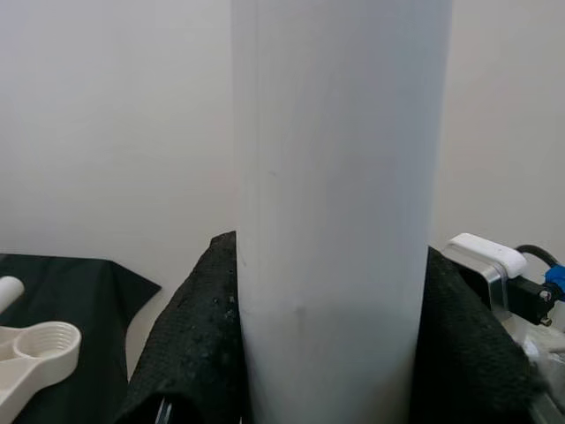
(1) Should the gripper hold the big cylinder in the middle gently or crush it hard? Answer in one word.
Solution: Gently
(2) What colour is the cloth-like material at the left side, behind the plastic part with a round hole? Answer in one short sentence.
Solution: It is a very dark colour, close to black.
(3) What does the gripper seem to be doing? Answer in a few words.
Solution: Holding or grasping a cylinder
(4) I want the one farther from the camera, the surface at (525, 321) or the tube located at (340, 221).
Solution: Between the tube located at (340, 221) and the surface at (525, 321), the one that lies farther from the camera is the surface at (525, 321).
